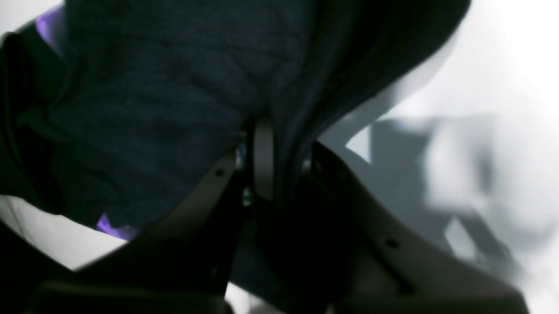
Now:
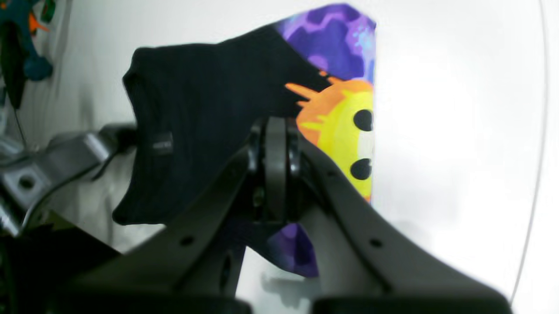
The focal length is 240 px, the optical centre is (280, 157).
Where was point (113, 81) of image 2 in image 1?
out of view
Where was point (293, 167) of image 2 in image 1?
moved
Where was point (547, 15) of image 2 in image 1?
out of view
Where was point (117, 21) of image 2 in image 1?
out of view
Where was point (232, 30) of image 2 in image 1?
out of view
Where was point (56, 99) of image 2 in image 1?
out of view
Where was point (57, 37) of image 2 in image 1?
out of view
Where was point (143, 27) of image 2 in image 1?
out of view
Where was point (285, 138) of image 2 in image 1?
on the gripper
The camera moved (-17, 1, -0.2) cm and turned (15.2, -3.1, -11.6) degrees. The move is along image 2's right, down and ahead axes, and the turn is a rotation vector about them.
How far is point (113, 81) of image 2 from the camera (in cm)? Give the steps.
Same point in image 1: out of view, so can't triangulate
Depth ≈ 36.5 cm
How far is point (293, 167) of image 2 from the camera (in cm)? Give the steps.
Same point in image 1: it moved, so can't triangulate
Depth ≈ 9.2 cm
